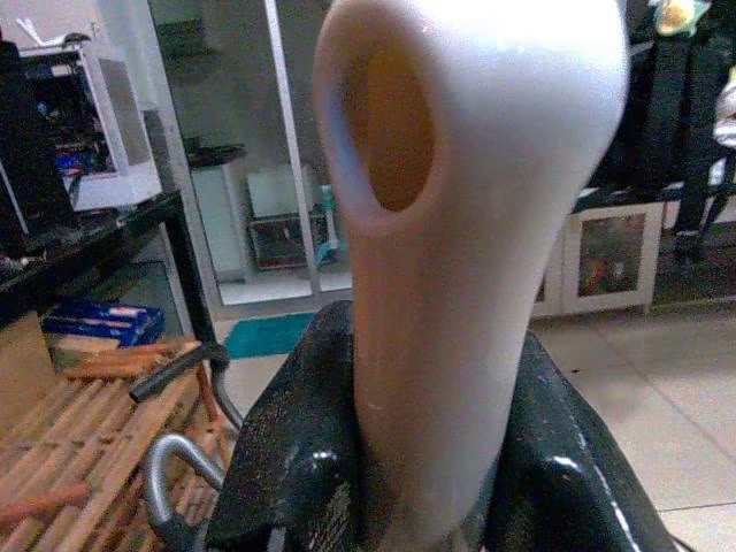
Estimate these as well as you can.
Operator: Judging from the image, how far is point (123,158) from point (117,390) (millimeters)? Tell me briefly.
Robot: The distance of point (123,158) from point (117,390) is about 701 millimeters.
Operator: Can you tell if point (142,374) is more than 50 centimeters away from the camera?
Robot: Yes.
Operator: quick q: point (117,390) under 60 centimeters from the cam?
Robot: No.
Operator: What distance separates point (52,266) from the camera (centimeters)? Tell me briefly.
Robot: The z-distance from the camera to point (52,266) is 94.4 centimeters.
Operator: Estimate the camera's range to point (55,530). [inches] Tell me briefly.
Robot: From the lens, point (55,530) is about 23.5 inches away.
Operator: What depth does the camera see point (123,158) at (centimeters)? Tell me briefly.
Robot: In this image, the depth of point (123,158) is roughly 128.3 centimeters.
